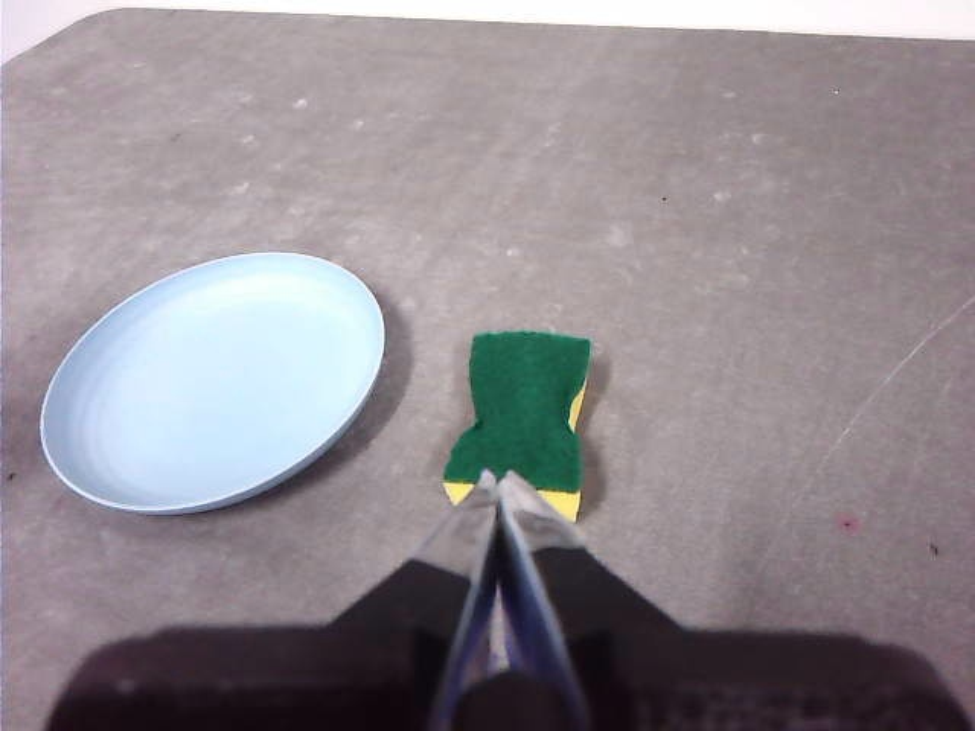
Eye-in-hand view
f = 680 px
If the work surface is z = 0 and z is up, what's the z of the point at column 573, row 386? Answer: 0.028 m
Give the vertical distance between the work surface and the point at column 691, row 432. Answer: 0.000 m
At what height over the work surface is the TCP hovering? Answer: 0.194 m
